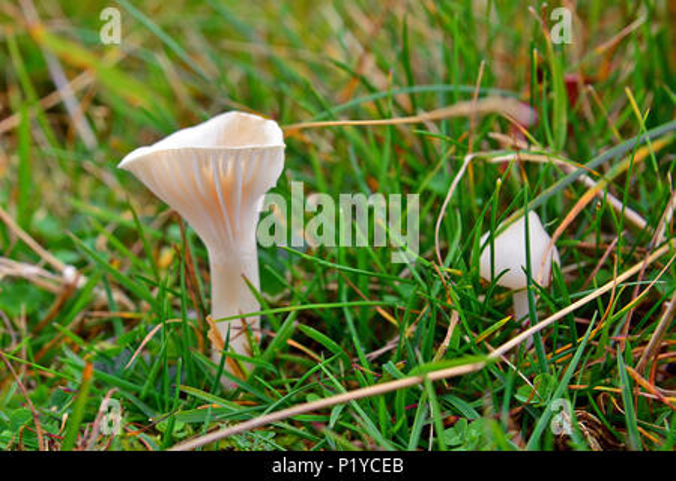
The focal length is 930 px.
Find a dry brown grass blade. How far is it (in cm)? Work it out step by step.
Position in the image: (413, 381)
Opposite edges: (175, 448), (675, 254)
Span in the image = sqrt((675 - 175)^2 + (448 - 254)^2) = 536 px
Actual span: about 10.5 cm
Distance = focal length * actual span / span in the image = 930 * 10.5 / 536 = 18.2 cm
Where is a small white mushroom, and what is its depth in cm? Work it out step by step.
Position in the image: (218, 205)
Opposite edges: (209, 121), (233, 370)
Span in the image = sqrt((233 - 209)^2 + (370 - 121)^2) = 250 px
Actual span: about 5.4 cm
Distance = focal length * actual span / span in the image = 930 * 5.4 / 250 = 20.1 cm
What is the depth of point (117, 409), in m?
0.202
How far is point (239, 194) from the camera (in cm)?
20.1
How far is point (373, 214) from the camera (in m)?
0.240
